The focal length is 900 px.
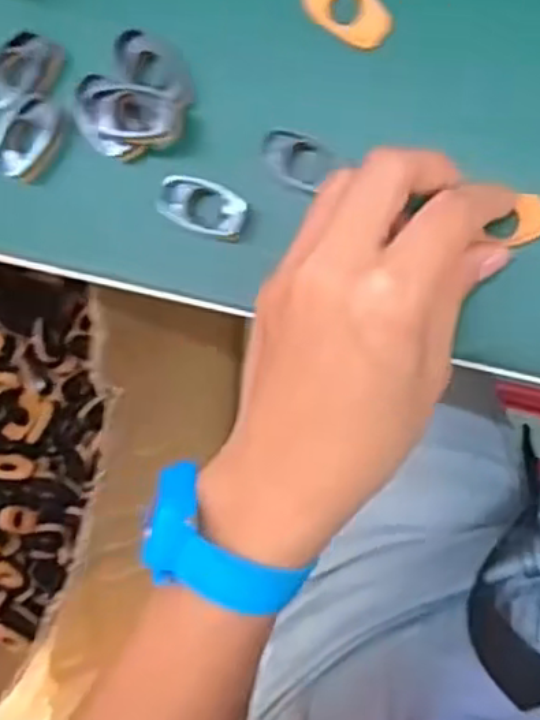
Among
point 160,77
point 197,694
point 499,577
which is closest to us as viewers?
point 197,694

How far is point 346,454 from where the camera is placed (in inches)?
10.99

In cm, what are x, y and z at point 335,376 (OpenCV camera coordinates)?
(2.0, 0.5, 27.1)

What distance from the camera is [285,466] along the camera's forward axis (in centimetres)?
28.5

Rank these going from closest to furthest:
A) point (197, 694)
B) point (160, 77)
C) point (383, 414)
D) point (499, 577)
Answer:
1. point (383, 414)
2. point (197, 694)
3. point (160, 77)
4. point (499, 577)

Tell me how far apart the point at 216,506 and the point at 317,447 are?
43 millimetres

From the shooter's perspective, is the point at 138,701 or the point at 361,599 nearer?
the point at 138,701

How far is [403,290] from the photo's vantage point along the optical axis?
0.264 m

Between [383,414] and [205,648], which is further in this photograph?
[205,648]

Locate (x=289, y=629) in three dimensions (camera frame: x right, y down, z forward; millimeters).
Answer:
(11, 144, 473)

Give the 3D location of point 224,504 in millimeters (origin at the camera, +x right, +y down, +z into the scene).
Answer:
(-14, 48, 298)

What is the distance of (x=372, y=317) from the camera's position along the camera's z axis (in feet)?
0.861

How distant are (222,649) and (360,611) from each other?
170 mm

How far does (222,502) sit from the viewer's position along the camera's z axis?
299 millimetres

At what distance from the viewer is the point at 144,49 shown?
0.345m

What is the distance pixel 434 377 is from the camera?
0.289 meters

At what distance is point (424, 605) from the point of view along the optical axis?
0.451m

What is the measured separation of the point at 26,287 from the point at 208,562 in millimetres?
389

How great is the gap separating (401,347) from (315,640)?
0.808ft

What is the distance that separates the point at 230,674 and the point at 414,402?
0.380ft

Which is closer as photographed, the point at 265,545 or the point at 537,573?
the point at 265,545

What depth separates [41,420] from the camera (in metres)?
0.653

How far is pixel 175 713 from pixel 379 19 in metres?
0.256
